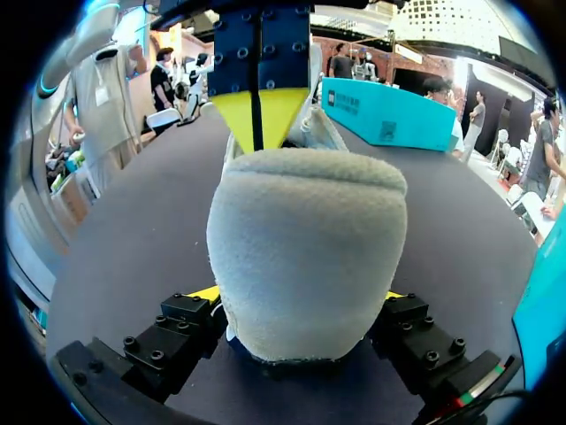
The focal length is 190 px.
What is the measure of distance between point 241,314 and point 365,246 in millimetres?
50

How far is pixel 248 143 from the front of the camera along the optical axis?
7.8cm

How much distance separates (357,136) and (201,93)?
10.563 ft

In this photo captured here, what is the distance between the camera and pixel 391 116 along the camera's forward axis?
315mm

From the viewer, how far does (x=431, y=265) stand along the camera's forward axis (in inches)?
5.68

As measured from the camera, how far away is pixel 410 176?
26.9cm

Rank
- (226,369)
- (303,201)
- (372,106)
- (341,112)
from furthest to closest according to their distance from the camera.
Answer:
(341,112) → (372,106) → (226,369) → (303,201)

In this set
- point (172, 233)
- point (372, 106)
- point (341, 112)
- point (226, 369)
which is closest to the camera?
point (226, 369)

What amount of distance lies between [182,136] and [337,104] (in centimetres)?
48.2

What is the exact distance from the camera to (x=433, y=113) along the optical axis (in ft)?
1.027

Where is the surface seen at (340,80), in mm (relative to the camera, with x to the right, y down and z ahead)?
(126, -388, 410)

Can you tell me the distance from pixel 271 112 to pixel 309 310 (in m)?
0.076

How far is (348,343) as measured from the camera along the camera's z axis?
0.220 feet

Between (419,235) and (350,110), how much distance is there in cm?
37.4

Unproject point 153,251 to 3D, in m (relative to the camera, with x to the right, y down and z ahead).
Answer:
(-0.154, 0.036, 0.157)

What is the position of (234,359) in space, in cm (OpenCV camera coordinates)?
(-4.1, 9.5, 9.3)

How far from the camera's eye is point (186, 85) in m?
2.217

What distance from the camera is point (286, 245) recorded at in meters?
0.050

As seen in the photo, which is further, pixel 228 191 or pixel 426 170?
pixel 426 170

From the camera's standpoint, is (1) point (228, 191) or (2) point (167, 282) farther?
(2) point (167, 282)

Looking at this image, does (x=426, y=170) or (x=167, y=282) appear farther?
(x=426, y=170)

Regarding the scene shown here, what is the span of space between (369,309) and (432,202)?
9.51 inches

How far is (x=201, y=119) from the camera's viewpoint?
2.072ft
